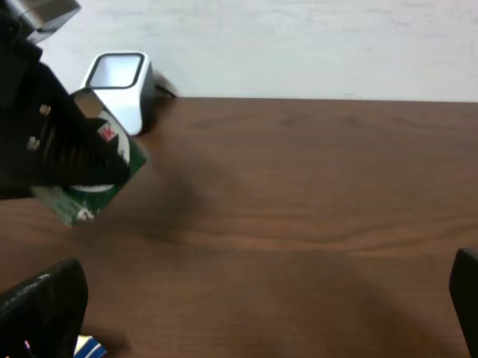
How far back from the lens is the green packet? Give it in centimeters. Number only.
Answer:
21.5
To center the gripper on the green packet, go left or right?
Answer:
left
